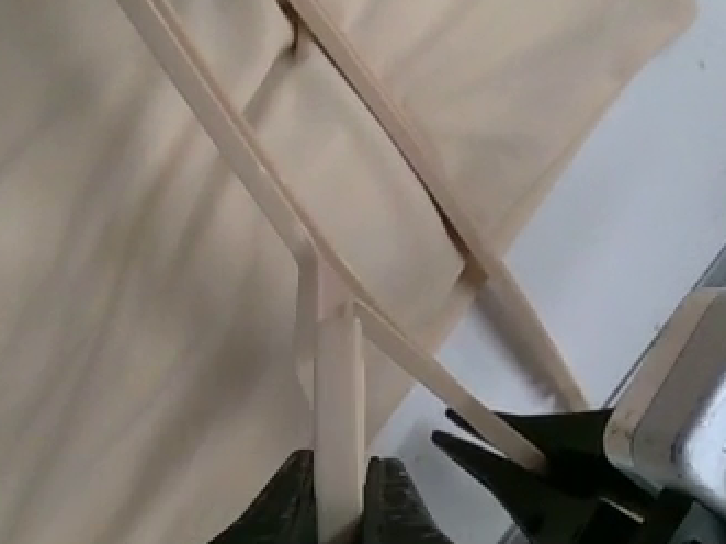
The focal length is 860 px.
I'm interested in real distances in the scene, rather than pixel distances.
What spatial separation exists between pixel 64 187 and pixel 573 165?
0.675 ft

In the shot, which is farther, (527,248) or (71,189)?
(527,248)

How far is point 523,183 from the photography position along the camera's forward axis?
0.355 m

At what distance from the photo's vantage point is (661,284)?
1.290ft

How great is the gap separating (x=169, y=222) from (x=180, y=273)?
0.055ft

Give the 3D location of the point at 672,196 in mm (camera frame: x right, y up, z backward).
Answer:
(141, 34, -395)

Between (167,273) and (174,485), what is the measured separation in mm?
72

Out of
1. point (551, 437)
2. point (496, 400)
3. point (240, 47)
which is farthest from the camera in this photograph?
point (496, 400)

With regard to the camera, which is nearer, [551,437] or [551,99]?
[551,437]

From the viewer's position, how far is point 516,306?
0.354 m

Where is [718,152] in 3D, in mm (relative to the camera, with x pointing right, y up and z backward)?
(167, 56, -410)

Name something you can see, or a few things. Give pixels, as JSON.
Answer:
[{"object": "pale beige wood-coloured loop hanger", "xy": [332, 356]}]

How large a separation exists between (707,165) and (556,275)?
0.103 m

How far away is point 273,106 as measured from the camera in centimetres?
30.5

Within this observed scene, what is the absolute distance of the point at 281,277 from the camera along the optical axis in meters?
0.306

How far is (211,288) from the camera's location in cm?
29.4

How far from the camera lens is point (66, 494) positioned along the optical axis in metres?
0.268

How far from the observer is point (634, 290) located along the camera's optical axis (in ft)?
1.265
